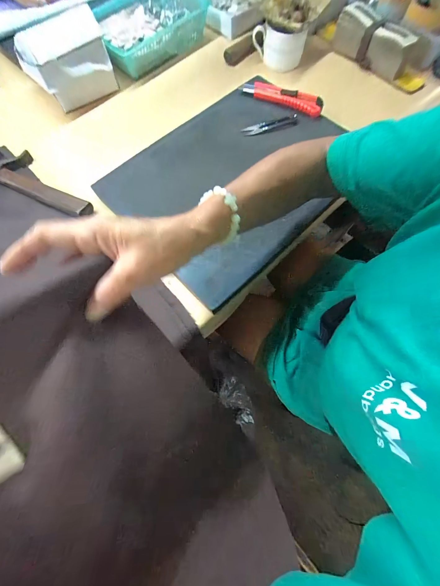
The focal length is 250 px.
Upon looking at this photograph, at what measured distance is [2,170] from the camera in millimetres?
417

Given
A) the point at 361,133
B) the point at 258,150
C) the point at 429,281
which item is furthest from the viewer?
the point at 258,150

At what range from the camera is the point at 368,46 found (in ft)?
1.608

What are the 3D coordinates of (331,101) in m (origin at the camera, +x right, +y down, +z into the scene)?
(0.247, -0.425, 0.546)

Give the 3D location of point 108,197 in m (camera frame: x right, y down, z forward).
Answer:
(-0.194, -0.166, 0.428)

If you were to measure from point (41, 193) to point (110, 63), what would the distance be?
0.294 m

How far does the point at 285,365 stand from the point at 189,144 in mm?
431

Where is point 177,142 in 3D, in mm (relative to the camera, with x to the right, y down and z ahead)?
(-76, -268, 439)

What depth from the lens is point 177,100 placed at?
59.0cm

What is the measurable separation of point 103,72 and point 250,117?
11.59 inches

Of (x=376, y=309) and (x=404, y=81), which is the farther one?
(x=404, y=81)

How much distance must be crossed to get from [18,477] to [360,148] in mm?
389

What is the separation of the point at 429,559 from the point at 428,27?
771mm

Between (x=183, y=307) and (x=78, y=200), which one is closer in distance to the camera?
(x=183, y=307)

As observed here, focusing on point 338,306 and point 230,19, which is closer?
point 338,306

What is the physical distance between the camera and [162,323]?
333 millimetres

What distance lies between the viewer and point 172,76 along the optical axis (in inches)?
20.91

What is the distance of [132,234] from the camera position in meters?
0.178

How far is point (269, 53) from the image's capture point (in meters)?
0.495

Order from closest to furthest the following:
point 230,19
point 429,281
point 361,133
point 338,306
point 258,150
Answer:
point 429,281
point 361,133
point 338,306
point 258,150
point 230,19

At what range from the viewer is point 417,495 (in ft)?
0.493

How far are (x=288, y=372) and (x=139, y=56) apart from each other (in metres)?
0.673

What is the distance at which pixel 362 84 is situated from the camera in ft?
1.729
